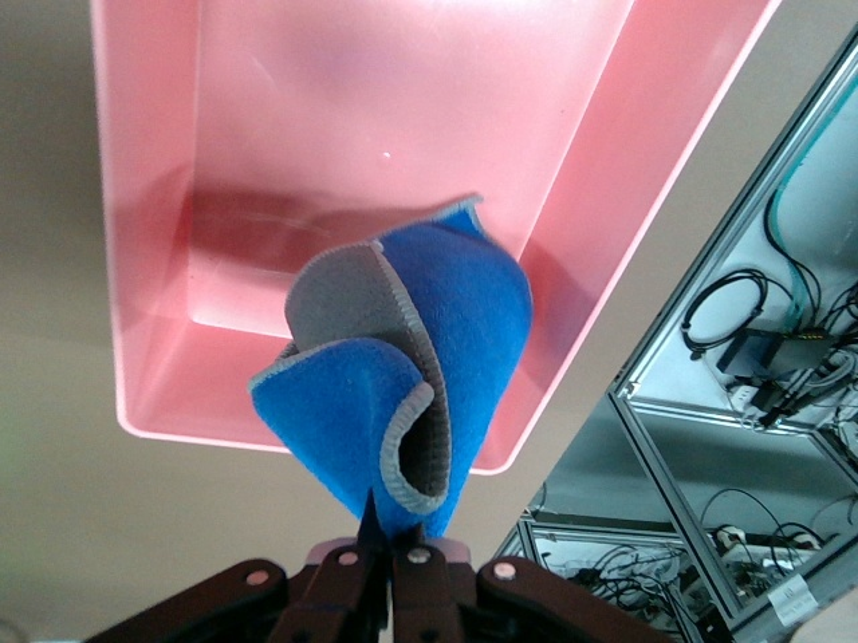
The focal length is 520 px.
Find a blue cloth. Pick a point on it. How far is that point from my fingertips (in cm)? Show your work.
Where the fingertips would meet: pixel (398, 512), depth: about 16.4 cm
Blue cloth: pixel (409, 320), depth: about 17.5 cm
Ahead = object depth - fingertip depth = 17.5 - 16.4 = 1.1 cm
Right of the fingertips: about 0.3 cm
Down from the fingertips: about -6.1 cm
Straight-line distance = sqrt(ahead^2 + right^2 + down^2) = sqrt(1.1^2 + 0.3^2 + (-6.1)^2) = 6.2 cm
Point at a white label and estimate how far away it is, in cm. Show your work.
Pixel: (791, 599)
Edges: (775, 611), (809, 590)
Apparent span = sqrt((809 - 775)^2 + (611 - 590)^2) = 40 px
Real span: about 6.6 cm
Distance from the camera = focal length * real span / apparent span = 520 * 6.6 / 40 = 85.8 cm
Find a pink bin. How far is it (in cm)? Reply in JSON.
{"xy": [275, 130], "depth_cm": 30.0}
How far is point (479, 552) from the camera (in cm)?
60.4
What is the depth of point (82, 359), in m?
0.382
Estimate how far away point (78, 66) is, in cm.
27.0
